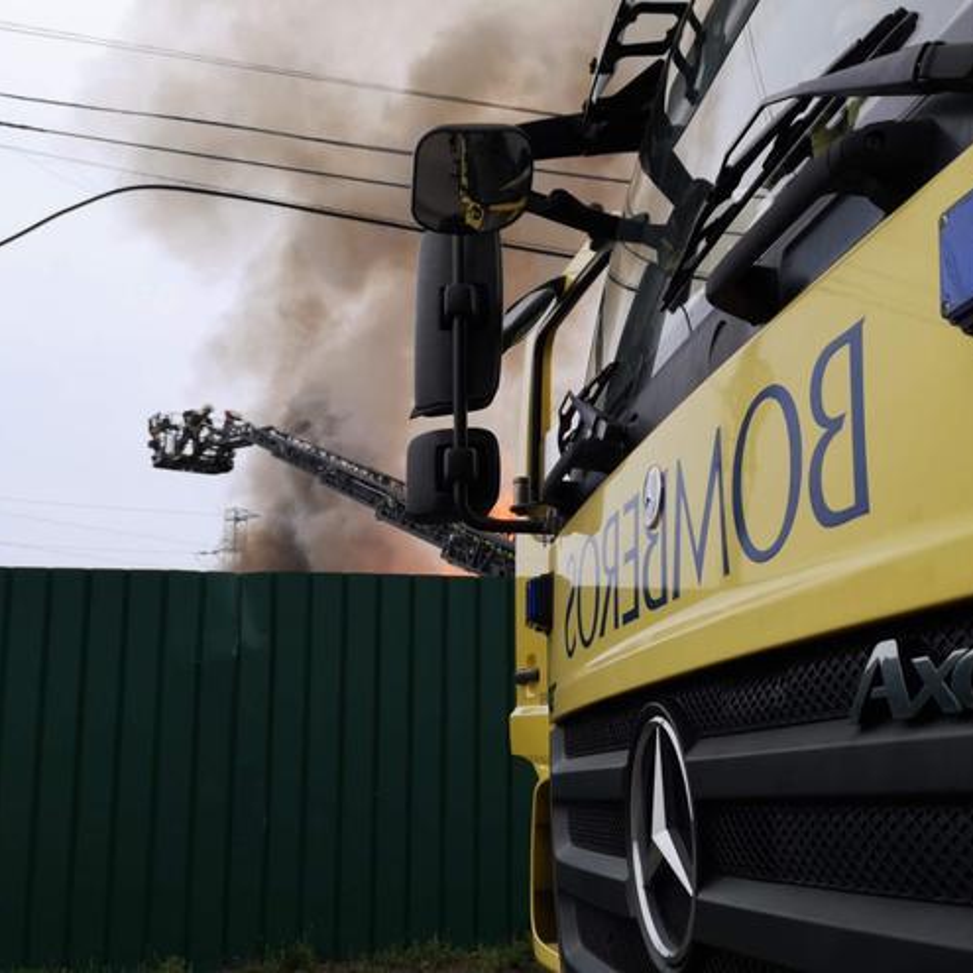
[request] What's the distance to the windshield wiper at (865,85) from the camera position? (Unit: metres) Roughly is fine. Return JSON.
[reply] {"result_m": 2.0}
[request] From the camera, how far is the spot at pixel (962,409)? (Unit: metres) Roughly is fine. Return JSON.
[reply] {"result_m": 1.9}
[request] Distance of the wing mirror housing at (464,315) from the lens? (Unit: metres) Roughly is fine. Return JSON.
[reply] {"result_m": 3.3}
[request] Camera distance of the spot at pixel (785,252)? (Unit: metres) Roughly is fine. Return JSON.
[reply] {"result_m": 2.3}
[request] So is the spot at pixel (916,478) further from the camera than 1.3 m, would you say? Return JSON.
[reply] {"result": true}
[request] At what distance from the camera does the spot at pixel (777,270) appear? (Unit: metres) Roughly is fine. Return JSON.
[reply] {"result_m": 2.3}
